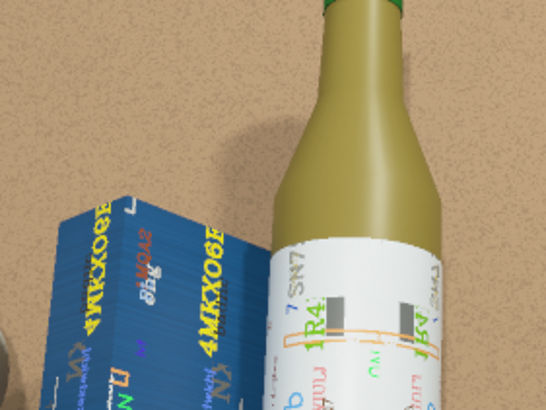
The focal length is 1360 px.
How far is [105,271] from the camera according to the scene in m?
0.45

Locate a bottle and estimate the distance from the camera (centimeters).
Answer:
[354,329], 43.8 centimeters

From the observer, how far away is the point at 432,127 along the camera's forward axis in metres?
0.56

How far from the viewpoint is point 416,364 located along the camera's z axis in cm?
44.2

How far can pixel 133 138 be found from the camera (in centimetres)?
56.7

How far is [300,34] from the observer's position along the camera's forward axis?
1.914ft
